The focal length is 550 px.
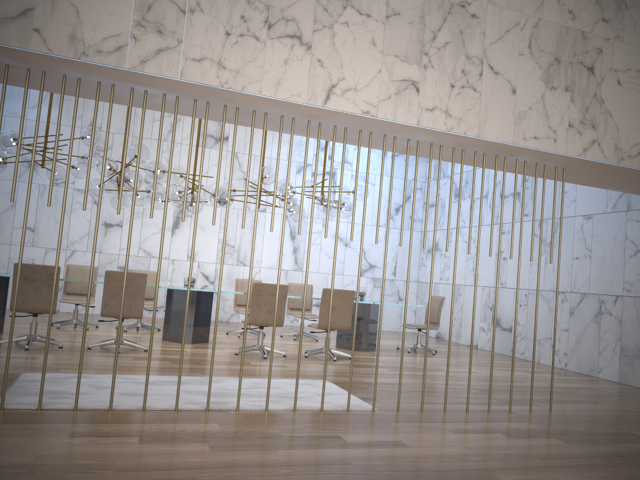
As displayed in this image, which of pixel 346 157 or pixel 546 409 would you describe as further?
pixel 346 157

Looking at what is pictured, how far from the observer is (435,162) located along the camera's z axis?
13518 mm

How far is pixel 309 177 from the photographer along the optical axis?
1289 cm

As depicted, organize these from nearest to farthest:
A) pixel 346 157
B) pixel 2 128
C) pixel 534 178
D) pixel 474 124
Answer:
pixel 474 124 → pixel 534 178 → pixel 2 128 → pixel 346 157

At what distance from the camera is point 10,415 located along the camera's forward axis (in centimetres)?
378

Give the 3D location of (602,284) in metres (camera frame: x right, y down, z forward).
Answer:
(4.30, 0.67, 8.43)

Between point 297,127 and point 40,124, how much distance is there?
8058mm

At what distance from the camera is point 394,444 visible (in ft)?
12.8

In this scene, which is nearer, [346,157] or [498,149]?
[498,149]

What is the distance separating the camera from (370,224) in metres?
13.4

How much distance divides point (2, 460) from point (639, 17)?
261 inches

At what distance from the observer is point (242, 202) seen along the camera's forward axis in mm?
12343

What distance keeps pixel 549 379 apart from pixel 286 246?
658cm

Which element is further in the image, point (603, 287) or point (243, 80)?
point (603, 287)

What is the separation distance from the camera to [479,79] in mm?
5000

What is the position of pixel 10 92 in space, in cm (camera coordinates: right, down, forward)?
(-609, -291, 1090)

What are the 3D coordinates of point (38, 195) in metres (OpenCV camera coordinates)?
(-5.60, -0.89, 11.02)

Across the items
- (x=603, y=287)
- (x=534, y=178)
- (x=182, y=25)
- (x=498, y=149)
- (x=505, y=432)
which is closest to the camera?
(x=182, y=25)

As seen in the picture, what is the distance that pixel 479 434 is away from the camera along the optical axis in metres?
4.38

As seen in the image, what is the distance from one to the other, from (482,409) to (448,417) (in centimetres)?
64

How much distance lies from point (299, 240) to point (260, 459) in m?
9.50

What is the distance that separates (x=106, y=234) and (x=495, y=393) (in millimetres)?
8377

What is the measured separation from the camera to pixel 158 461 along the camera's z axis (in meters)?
3.16
